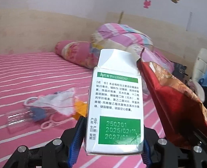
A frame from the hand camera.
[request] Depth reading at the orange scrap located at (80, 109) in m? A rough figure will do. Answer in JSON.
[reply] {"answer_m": 0.49}
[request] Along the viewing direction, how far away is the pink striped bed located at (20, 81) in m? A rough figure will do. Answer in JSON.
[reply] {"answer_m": 0.62}
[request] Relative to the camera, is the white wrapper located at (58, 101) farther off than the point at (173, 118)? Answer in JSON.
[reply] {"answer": true}
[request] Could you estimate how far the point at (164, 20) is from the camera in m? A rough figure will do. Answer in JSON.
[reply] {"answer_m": 1.58}
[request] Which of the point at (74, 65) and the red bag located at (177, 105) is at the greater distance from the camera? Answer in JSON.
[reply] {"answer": "point at (74, 65)"}
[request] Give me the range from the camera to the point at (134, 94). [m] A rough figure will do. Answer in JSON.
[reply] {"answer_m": 0.09}
